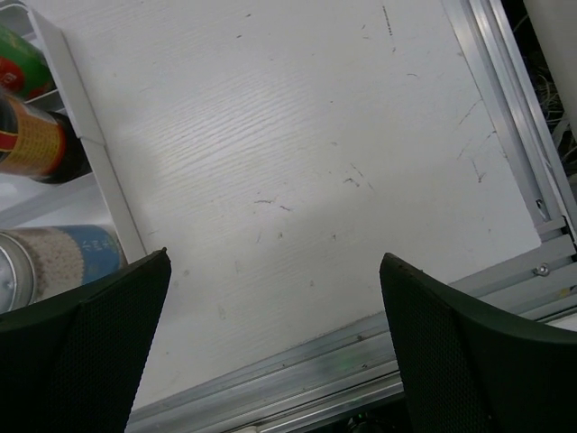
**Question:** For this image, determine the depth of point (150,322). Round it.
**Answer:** 5in

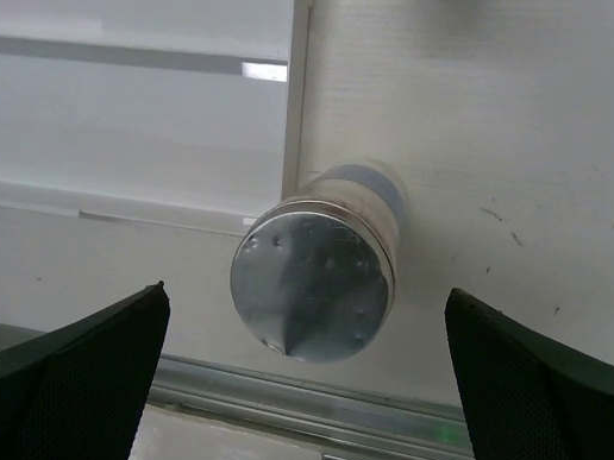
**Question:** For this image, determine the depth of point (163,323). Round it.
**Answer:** 6in

